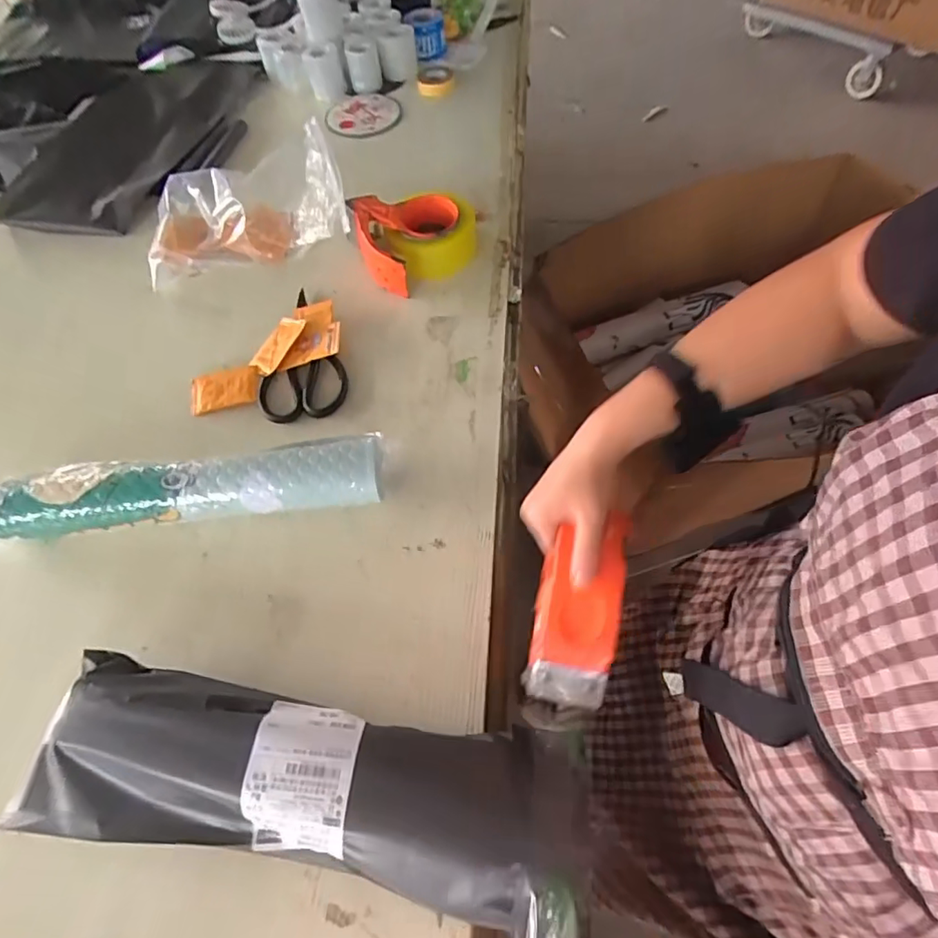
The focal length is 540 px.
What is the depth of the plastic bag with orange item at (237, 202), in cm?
78.0
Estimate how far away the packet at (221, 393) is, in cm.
64.6
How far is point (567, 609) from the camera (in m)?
0.424
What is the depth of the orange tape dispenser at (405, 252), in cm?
73.1
